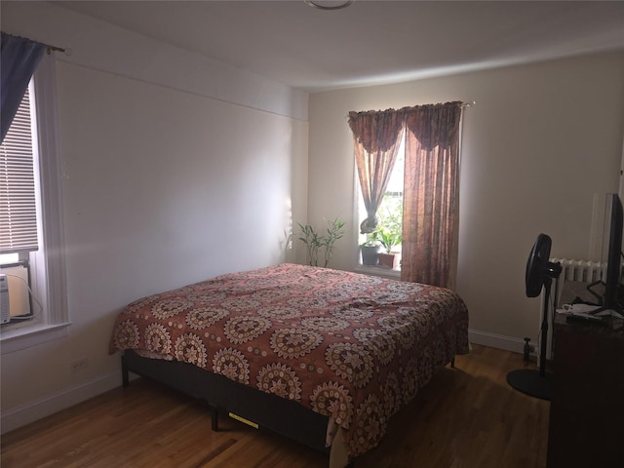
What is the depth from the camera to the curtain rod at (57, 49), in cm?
257.4
